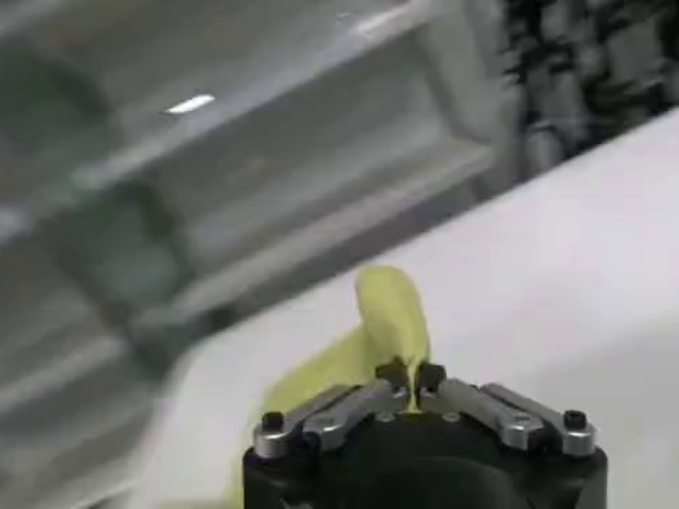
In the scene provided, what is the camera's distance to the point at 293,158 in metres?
1.412

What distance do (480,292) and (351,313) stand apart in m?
0.162

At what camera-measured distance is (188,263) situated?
1435 mm

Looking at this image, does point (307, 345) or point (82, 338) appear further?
point (82, 338)

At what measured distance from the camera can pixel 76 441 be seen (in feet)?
4.969

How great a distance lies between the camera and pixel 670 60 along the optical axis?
4.107 ft

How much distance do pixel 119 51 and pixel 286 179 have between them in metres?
0.559

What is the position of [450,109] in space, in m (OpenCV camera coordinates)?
(0.338, -0.439, 1.366)

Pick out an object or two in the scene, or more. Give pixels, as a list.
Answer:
- shirt (387, 339)

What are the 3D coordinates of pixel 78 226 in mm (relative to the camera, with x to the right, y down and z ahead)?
(-709, -77, 1313)

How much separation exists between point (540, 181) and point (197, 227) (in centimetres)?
110.1

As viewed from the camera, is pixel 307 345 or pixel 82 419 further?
pixel 82 419

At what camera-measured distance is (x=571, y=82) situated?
1.087 m

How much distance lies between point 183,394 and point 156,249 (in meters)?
0.884

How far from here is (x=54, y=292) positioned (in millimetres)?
1435

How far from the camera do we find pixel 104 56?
51.66 inches

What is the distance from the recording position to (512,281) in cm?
44.2

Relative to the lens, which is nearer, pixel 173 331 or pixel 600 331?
pixel 600 331
